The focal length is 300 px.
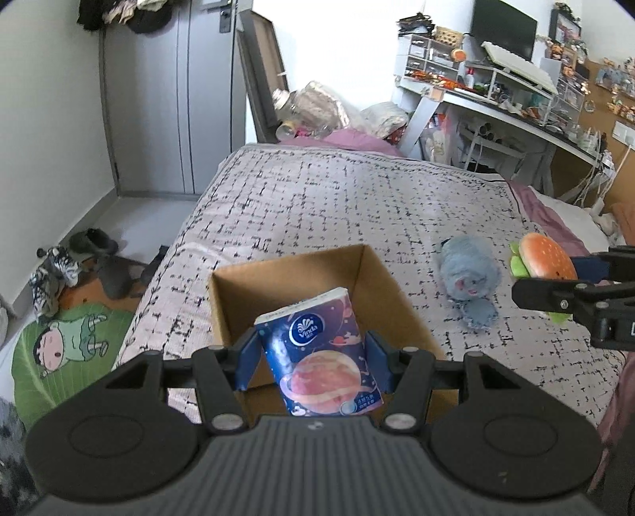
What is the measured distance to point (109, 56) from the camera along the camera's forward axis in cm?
89.8

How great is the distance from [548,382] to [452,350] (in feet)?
0.486

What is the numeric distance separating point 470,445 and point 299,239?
0.413m

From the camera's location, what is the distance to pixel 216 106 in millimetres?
1131

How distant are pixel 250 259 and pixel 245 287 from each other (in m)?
0.139

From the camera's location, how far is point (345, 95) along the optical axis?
3.626 ft

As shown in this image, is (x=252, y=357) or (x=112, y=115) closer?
(x=252, y=357)

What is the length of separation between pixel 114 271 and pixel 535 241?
113.7 centimetres

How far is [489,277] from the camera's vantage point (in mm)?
336

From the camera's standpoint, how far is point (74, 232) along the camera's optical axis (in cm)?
103.1

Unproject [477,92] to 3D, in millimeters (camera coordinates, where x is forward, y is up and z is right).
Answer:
(900, 686, 650)

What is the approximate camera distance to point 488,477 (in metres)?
0.037

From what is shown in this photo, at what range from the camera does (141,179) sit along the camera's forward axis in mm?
1347

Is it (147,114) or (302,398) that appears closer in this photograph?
(302,398)

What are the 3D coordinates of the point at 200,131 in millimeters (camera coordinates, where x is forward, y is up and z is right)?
(1207, 616, -530)

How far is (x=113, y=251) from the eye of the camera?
1.039m

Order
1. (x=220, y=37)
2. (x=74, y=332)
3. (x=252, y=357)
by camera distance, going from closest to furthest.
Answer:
(x=252, y=357)
(x=74, y=332)
(x=220, y=37)
